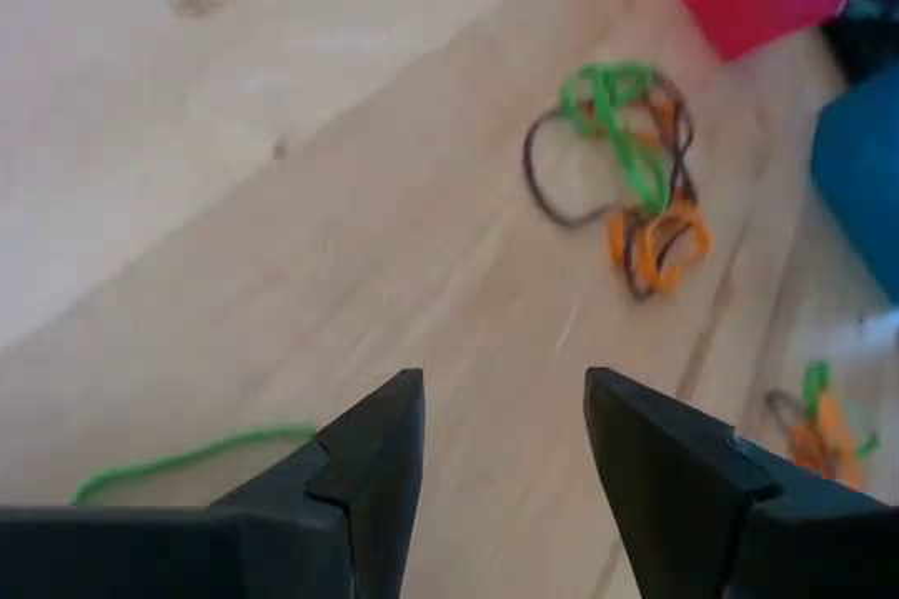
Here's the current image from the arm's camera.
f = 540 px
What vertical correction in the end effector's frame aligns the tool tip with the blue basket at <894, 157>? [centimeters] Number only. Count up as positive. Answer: 2.6
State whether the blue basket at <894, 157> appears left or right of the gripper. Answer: right
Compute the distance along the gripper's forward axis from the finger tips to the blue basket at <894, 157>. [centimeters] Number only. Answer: 28.9
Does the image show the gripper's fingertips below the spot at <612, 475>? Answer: no
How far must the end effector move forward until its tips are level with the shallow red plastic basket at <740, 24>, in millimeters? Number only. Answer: 293
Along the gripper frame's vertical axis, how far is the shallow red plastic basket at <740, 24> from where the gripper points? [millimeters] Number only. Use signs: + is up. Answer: 109
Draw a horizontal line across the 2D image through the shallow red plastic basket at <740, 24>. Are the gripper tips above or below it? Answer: below
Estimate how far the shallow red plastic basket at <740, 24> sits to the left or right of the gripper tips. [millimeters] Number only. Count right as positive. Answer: 175
